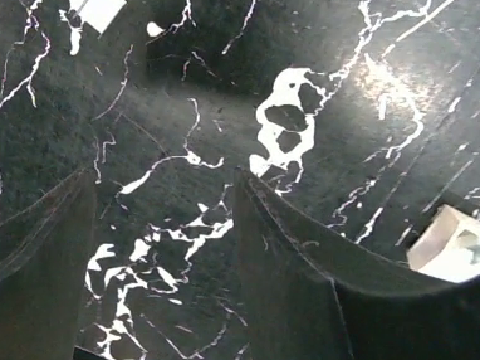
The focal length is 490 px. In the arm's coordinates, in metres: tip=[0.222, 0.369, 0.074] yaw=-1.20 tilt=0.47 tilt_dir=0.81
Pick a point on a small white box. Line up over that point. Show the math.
Small white box: at (459, 249)
Going straight down, the gripper lands at: (194, 106)
Offset right in the image ~ 0.108 m
Offset up in the image ~ -0.045 m
Image right, in the arm's axes = (cos(yaw), sin(yaw)) = (cos(-1.20), sin(-1.20)) = (0.362, -0.932)
Image up, in the arm's axes = (-sin(yaw), cos(yaw)) = (0.932, 0.362)
Move = offset right * image right + offset up * image up = 0.108 * (0.362, -0.932) + (-0.045) * (0.932, 0.362) = (-0.003, -0.117) m
Goal = tip + move = (0.222, 0.369) + (-0.003, -0.117) = (0.219, 0.252) m
Length of the move = sqrt((-0.003)**2 + (-0.117)**2) = 0.117 m
Lined up to begin with (within 0.02 m)? 0.117 >= 0.02, so no
